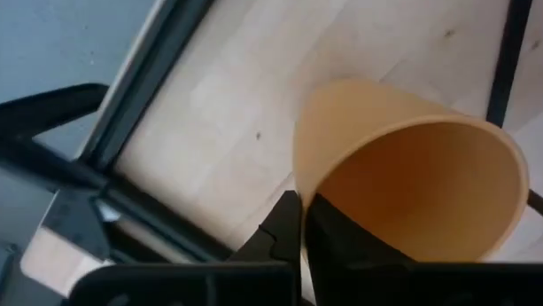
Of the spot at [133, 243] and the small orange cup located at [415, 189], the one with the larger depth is the spot at [133, 243].
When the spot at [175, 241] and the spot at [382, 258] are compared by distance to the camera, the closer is the spot at [382, 258].
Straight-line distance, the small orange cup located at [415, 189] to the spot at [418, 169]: 1.0cm.
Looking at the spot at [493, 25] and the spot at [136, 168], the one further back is the spot at [136, 168].
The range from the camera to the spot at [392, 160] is 15.9cm.
